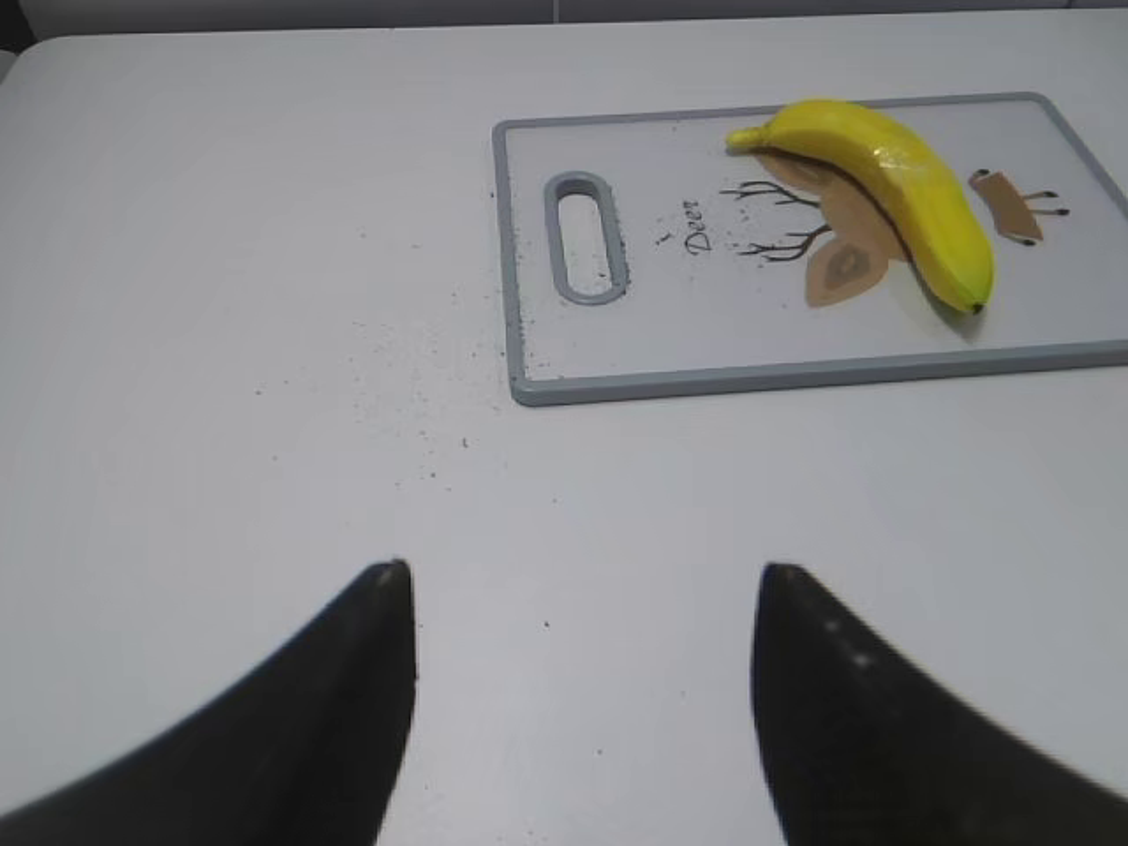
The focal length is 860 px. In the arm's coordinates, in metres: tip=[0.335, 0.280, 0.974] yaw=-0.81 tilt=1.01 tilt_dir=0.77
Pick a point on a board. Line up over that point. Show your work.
Board: at (529, 265)
Going straight down, the gripper lands: below the image
Error right in the image: about -0.029 m
Error up in the image: about 0.302 m
Image right, in the arm's axes = (cos(yaw), sin(yaw)) = (cos(-0.81), sin(-0.81)) = (0.689, -0.724)
Image up, in the arm's axes = (-sin(yaw), cos(yaw)) = (0.724, 0.689)
Move = error right * image right + error up * image up = -0.029 * (0.689, -0.724) + 0.302 * (0.724, 0.689) = (0.199, 0.229) m
New position = tip + move = (0.335, 0.280) + (0.199, 0.229) = (0.534, 0.509) m
Length of the move = sqrt(0.199^2 + 0.229^2) = 0.303 m
Already lined up (within 0.02 m)? 0.303 >= 0.02, so no
